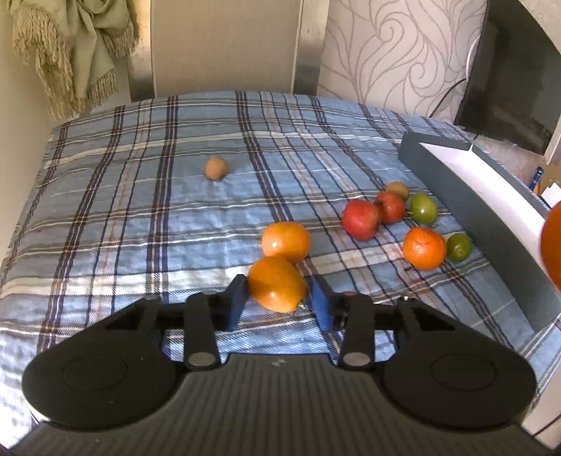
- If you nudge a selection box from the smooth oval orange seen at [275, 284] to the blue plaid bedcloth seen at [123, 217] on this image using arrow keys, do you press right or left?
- Left.
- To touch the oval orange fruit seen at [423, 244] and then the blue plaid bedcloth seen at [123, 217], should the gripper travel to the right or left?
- Left.
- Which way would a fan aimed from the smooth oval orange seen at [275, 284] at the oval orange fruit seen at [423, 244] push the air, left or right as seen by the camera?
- Right.
